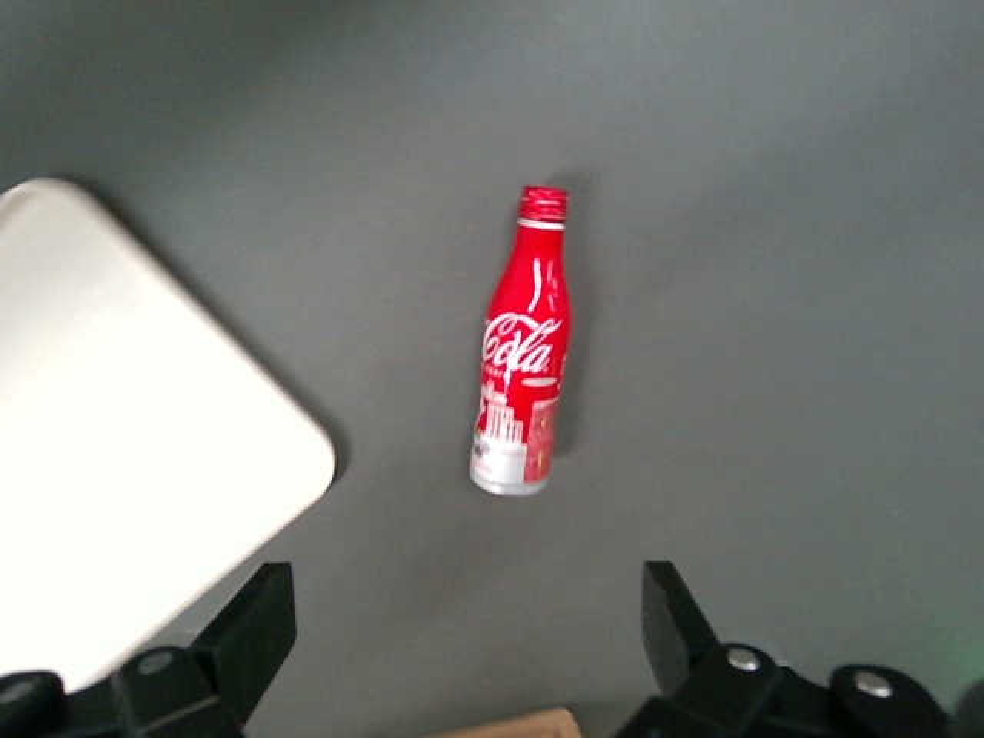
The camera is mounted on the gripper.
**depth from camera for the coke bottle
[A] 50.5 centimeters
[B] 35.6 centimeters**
[B] 35.6 centimeters

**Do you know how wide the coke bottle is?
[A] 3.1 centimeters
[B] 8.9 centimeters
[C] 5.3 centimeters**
[C] 5.3 centimeters

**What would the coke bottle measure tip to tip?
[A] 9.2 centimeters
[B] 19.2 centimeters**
[B] 19.2 centimeters

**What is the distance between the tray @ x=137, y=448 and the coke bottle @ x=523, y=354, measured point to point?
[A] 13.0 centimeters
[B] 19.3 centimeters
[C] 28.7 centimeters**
[C] 28.7 centimeters

